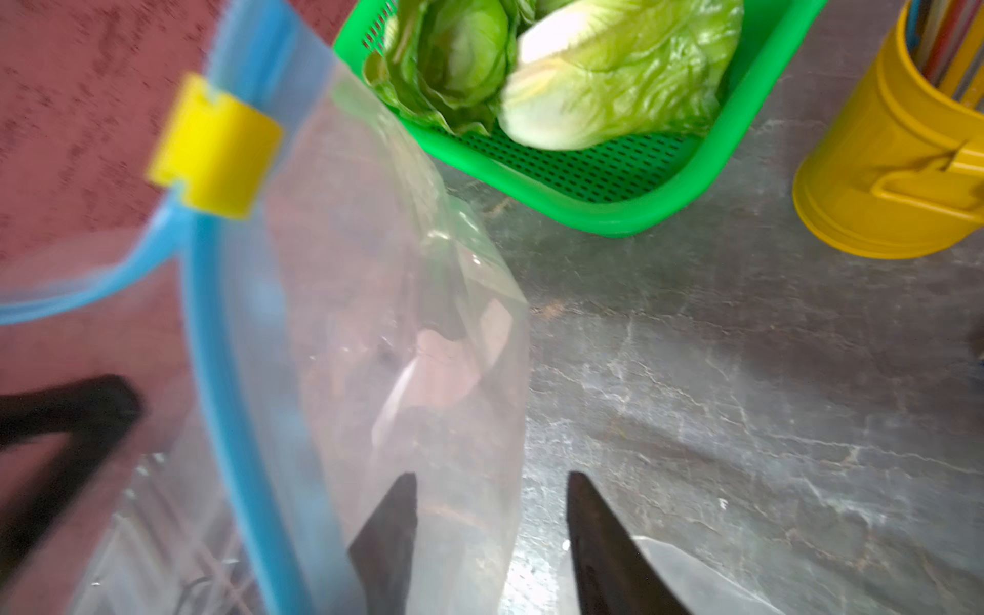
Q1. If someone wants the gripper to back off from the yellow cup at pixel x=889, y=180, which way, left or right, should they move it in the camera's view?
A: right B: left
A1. B

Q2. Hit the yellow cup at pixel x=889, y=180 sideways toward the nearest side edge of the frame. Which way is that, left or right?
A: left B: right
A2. B

